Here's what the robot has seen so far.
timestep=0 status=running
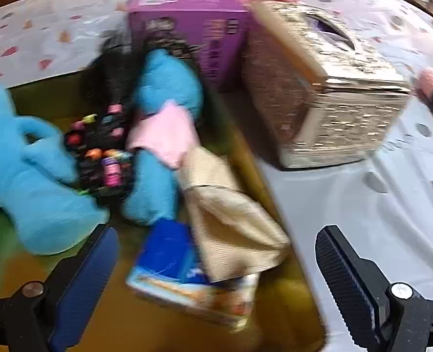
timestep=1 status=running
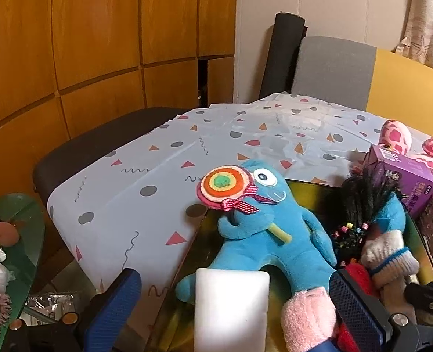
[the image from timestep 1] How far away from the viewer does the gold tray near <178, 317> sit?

~182 mm

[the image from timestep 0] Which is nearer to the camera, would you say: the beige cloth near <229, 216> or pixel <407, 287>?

pixel <407, 287>

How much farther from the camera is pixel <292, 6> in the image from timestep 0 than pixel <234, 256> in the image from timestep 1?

77 mm

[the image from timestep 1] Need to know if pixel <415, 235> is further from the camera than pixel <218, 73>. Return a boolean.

false

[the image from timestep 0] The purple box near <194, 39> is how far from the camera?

~274 mm

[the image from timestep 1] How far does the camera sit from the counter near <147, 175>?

~422 mm

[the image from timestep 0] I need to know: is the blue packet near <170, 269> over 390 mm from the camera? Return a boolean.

false

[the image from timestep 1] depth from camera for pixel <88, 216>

~323 mm

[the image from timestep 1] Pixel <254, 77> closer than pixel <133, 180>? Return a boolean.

false

